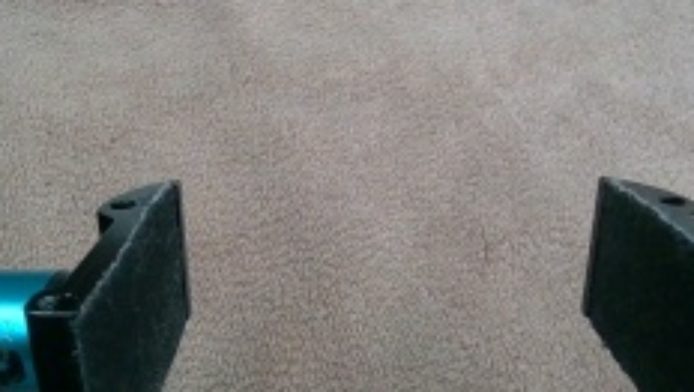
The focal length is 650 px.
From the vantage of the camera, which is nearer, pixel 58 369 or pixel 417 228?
pixel 58 369

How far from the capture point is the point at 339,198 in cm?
19.6

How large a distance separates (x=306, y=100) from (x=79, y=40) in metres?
0.102

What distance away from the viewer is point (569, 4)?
0.232 metres

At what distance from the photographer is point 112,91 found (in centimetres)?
23.4

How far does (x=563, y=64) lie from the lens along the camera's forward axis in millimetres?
216

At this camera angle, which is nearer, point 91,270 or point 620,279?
point 91,270

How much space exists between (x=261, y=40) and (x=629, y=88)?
126 mm

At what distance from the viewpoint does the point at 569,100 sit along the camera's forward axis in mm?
207

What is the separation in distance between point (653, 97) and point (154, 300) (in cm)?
17.3

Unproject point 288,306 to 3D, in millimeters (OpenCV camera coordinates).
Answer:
(-16, 30, 178)

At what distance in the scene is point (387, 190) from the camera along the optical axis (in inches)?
7.72

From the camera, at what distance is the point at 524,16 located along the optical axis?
0.757 feet

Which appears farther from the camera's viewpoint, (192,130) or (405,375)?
(192,130)

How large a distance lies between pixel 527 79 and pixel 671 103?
0.043 m

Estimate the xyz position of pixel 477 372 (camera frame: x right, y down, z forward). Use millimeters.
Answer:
(32, 44, 162)

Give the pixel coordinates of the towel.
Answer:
[405, 37]

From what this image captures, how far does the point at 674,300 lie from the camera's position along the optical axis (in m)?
0.084
